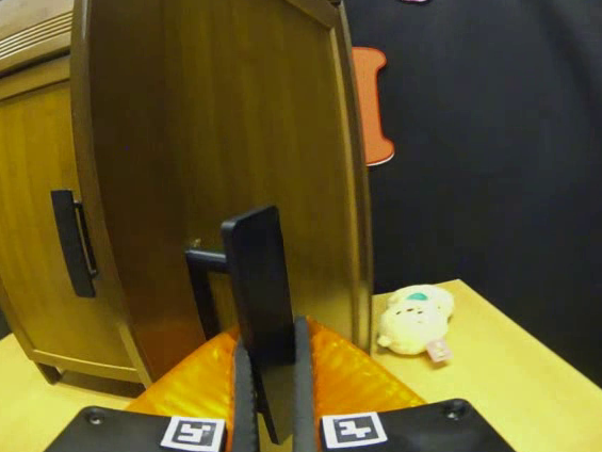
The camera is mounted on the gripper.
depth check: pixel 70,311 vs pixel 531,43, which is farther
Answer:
pixel 531,43
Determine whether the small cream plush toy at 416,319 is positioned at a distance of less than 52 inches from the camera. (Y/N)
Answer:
Y
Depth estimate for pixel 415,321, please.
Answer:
roughly 23.5 inches
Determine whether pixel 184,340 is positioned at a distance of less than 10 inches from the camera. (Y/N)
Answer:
Y
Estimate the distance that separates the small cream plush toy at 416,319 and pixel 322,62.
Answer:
roughly 20.9 inches
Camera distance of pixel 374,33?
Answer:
roughly 26.9 inches
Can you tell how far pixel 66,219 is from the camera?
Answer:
roughly 12.1 inches
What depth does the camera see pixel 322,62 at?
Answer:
roughly 10.7 inches
